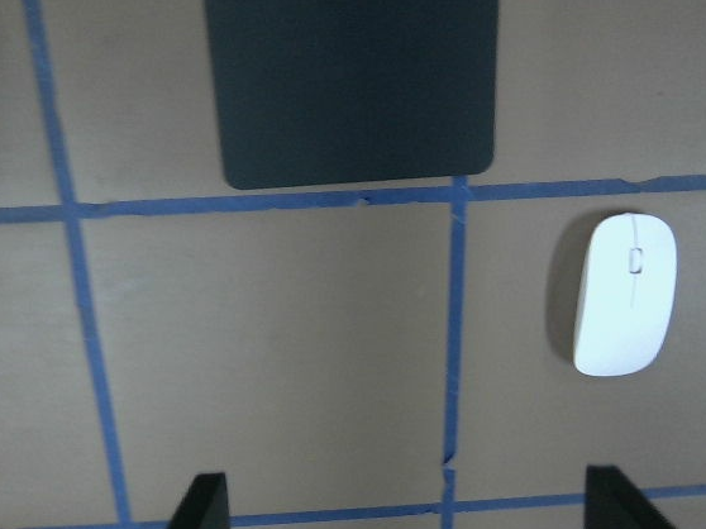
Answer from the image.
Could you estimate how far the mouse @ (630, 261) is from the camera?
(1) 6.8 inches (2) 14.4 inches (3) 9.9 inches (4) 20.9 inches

(2)

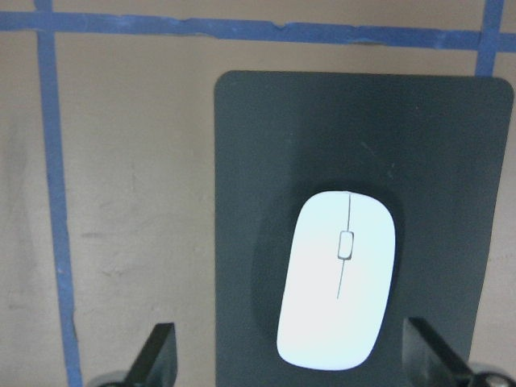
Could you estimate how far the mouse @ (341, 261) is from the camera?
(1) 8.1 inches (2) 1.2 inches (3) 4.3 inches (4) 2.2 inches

(1)

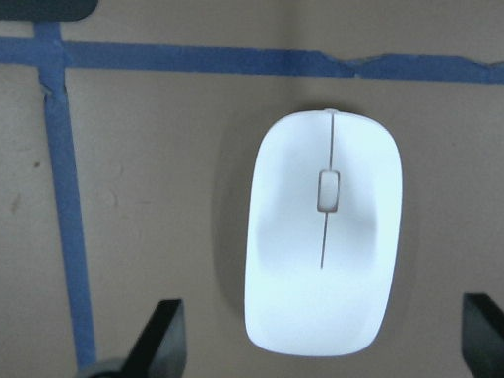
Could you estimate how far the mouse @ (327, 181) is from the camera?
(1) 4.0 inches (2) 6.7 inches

(2)

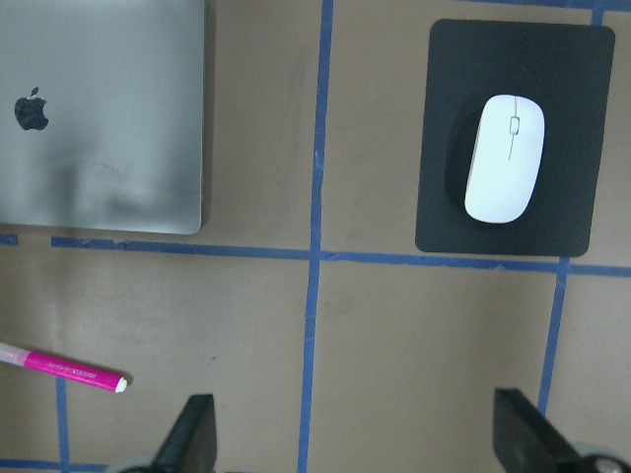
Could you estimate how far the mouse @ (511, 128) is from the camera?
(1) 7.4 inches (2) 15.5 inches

(2)

